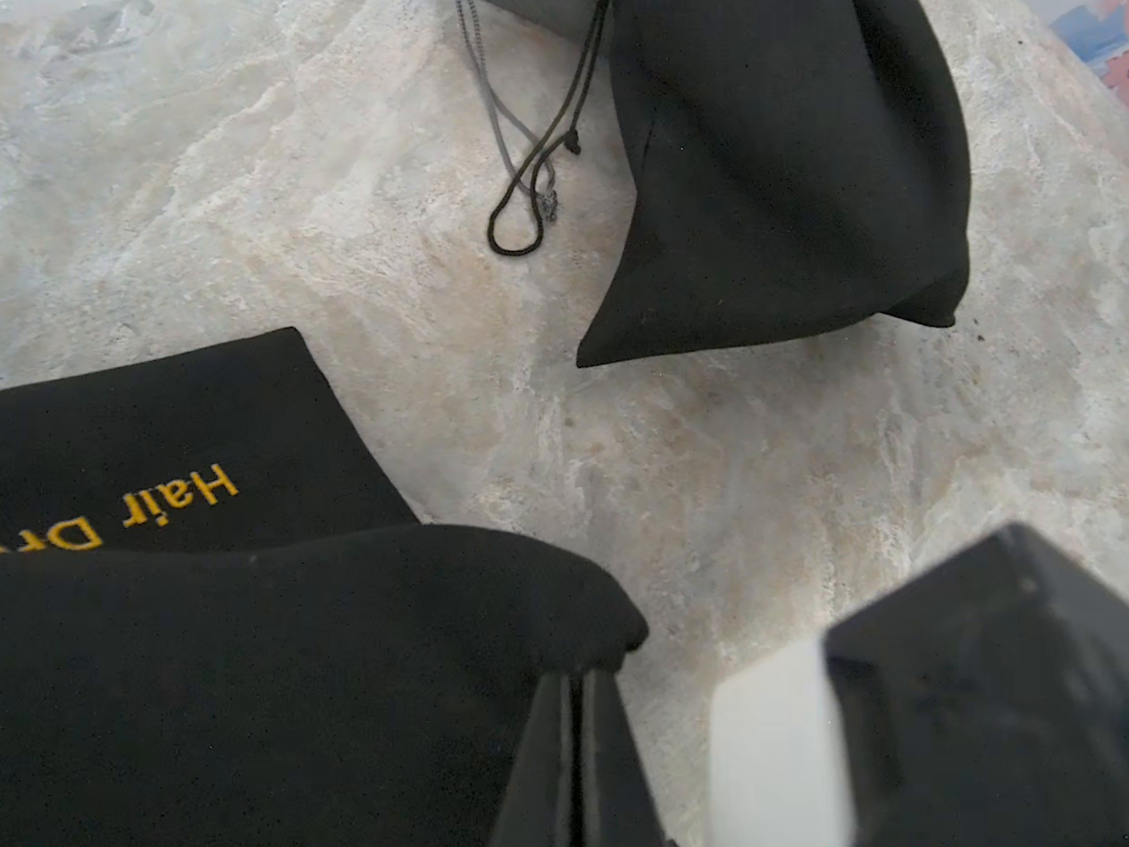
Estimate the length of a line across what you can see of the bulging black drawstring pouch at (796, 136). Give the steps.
Physical size ≈ 14.6 cm
Opposite edges: (621, 134), (966, 138)
Apparent size = √((966 − 621)² + (138 − 134)²) = 345 px
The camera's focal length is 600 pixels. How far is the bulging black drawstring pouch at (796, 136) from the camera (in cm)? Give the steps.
Depth = focal length × physical size / apparent size = 600 × 14.6 / 345 = 25.4 cm
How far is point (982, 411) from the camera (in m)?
0.33
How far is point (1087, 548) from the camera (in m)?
0.31
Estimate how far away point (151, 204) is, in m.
0.29
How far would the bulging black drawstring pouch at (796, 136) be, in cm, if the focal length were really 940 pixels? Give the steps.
Depth = focal length × physical size / apparent size = 940 × 14.6 / 345 = 39.8 cm
